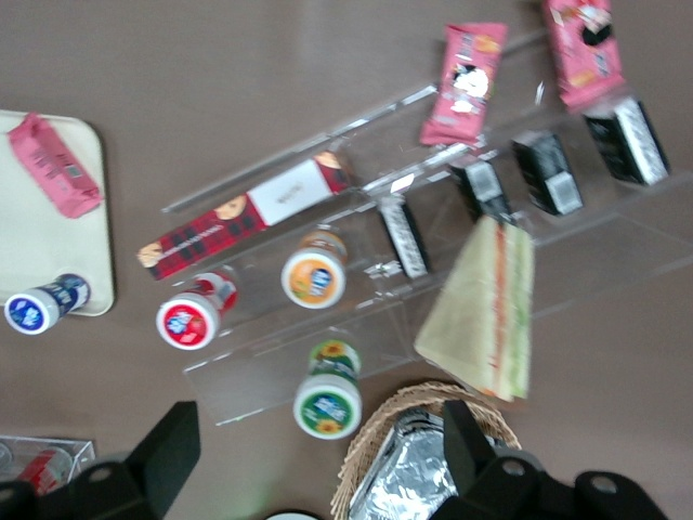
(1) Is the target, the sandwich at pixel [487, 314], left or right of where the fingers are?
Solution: right
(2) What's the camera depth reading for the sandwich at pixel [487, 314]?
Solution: roughly 323 mm
